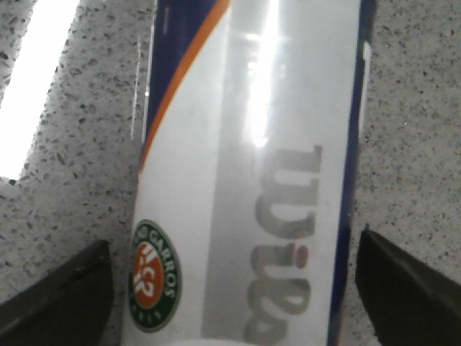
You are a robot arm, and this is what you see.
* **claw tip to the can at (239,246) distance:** 38 millimeters.
